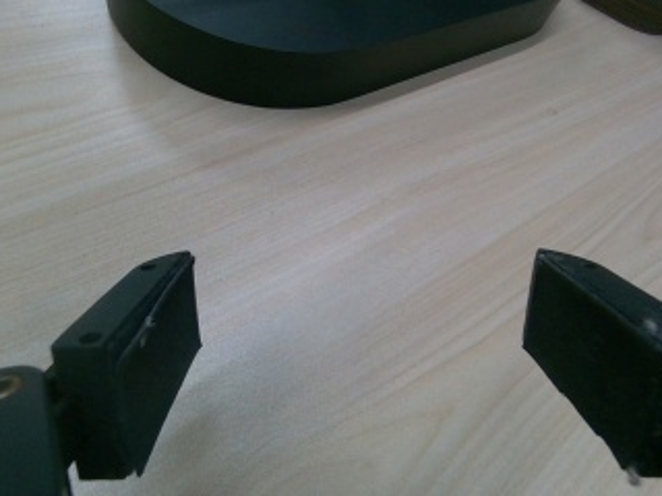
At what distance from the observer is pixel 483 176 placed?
20.7cm

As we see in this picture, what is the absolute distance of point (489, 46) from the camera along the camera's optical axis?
0.839 feet

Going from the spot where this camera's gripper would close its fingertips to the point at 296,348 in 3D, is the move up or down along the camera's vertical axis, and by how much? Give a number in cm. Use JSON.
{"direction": "down", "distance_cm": 2.5}

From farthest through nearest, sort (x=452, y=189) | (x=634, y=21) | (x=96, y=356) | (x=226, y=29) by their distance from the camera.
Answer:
(x=634, y=21)
(x=452, y=189)
(x=226, y=29)
(x=96, y=356)

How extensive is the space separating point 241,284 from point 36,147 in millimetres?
90

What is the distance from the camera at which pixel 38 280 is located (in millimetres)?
135

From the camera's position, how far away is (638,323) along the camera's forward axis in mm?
69

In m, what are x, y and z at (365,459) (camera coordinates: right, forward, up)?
(0.010, 0.132, -0.063)

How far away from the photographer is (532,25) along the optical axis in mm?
271

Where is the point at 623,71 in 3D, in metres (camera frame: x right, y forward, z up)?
(0.186, 0.289, 0.112)

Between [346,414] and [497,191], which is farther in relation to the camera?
[497,191]

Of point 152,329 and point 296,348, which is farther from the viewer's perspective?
point 296,348

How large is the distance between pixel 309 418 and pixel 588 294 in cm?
8.7

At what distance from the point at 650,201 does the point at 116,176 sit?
24.7 cm

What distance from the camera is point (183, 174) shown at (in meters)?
0.167

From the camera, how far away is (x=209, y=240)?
0.513 ft

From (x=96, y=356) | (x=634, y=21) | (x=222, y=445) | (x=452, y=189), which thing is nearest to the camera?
(x=96, y=356)

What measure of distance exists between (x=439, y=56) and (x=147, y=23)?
0.139 metres

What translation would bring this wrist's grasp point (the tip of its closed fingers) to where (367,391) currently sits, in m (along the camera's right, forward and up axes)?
(0.005, 0.029, -0.038)

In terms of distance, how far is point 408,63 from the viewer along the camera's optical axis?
8.53 inches

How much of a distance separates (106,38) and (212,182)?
90 millimetres

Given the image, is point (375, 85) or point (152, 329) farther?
point (375, 85)

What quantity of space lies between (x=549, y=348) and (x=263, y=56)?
144mm

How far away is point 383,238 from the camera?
6.90 inches

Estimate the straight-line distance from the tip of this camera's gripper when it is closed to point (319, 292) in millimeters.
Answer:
45

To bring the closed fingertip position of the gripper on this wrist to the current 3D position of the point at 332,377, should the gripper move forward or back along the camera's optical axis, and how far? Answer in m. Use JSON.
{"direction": "forward", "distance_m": 0.029}

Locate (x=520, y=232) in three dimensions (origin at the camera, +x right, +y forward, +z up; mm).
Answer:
(81, 195, 7)
